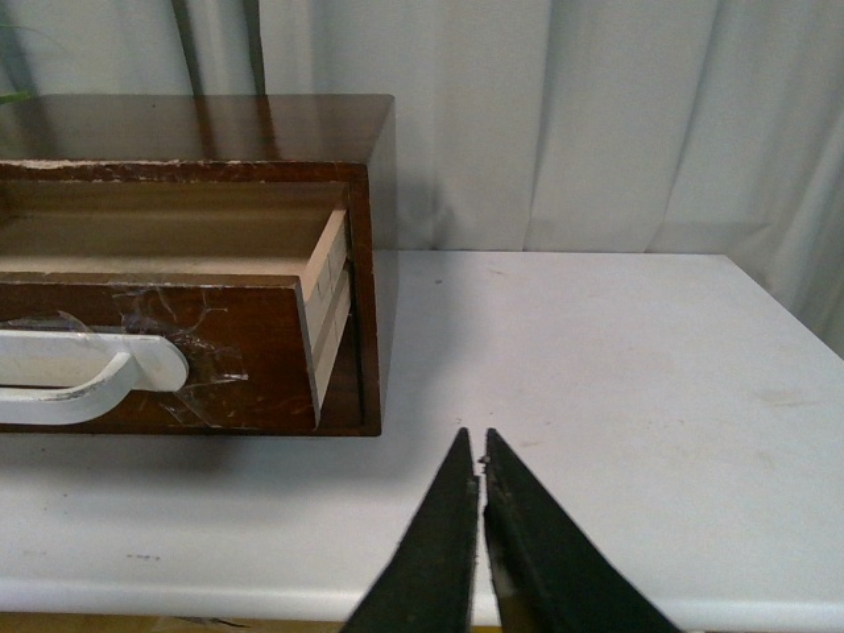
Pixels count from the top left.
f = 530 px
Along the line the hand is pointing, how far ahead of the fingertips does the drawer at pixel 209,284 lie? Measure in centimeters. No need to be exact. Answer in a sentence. In the pointing direction, the distance still to close between the jaws and the drawer at pixel 209,284 is 11 centimeters.
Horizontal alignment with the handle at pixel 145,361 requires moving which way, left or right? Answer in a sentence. Horizontally, the handle at pixel 145,361 is offset from the gripper to the left.
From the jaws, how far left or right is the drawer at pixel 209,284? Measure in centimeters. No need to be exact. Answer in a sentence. Compared with the fingertips, the drawer at pixel 209,284 sits off to the side by 9 centimeters left.
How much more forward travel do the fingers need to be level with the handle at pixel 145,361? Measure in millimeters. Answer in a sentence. Moving straight along its axis, the tool tip reaches the level of the handle at pixel 145,361 after 105 millimeters.
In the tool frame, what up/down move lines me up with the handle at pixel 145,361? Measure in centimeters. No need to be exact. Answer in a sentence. The TCP, moving up or down in the gripper's own frame to center on the handle at pixel 145,361, needs to go 5 centimeters down.
